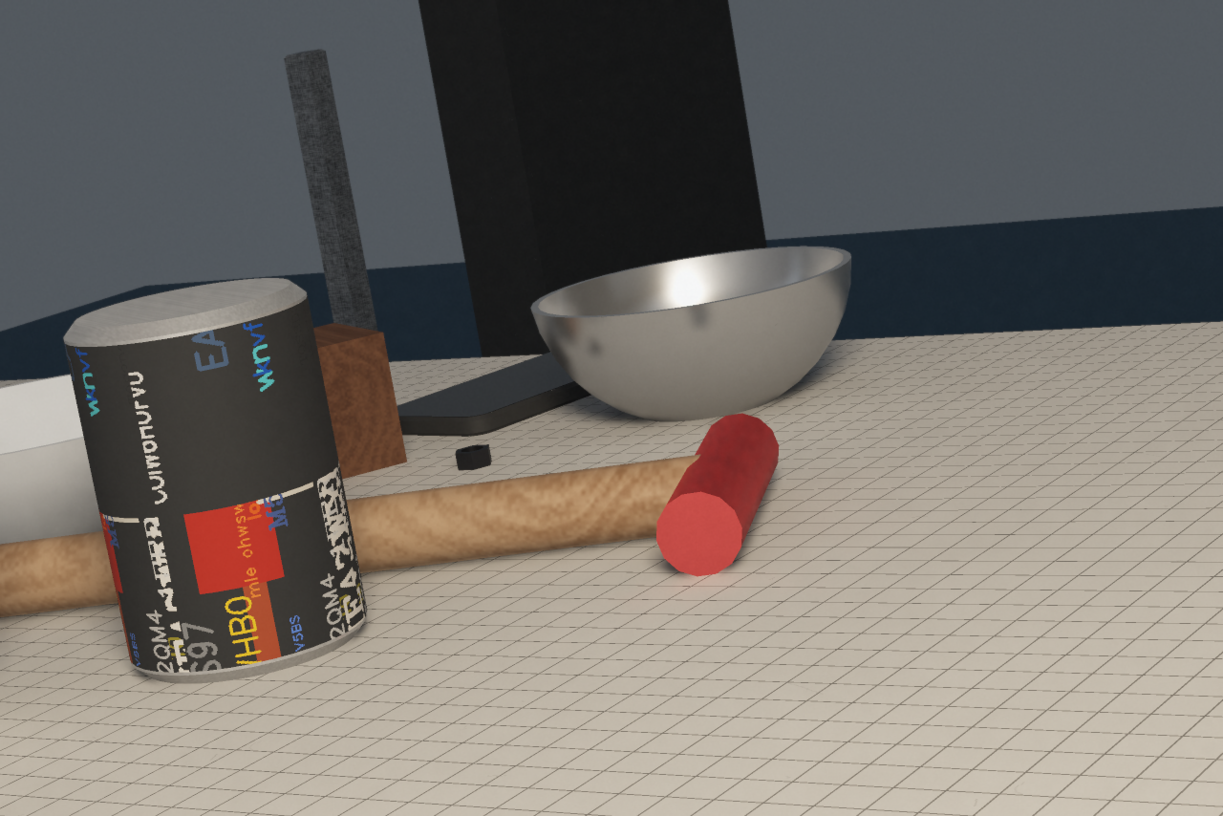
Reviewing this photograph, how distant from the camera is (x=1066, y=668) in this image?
70.1 cm

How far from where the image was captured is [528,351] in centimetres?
340.8

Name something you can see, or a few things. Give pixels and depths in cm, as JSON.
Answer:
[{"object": "can", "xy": [217, 480], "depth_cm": 80.8}, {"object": "bowl", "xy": [699, 339], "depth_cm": 104.4}]

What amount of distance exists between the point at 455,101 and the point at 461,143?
5.2cm

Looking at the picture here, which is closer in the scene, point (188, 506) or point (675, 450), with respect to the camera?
point (188, 506)

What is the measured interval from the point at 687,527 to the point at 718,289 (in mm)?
325

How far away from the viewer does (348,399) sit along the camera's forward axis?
108.6 cm

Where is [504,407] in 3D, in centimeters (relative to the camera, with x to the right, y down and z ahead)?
(-4.4, 0.0, 113.6)

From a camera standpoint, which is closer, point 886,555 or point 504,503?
point 886,555

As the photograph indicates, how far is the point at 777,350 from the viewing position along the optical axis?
1058 mm

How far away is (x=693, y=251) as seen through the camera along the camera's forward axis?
3.642 m

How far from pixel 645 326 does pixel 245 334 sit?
267 millimetres

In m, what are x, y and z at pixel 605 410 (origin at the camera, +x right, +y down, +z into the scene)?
(-0.003, 0.001, 1.136)

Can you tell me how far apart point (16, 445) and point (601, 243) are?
2369 mm

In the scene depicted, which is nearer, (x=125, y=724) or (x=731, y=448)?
(x=125, y=724)

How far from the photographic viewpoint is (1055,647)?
720 millimetres

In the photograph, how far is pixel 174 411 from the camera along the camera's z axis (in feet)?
2.636

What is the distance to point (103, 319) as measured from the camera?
2.707ft
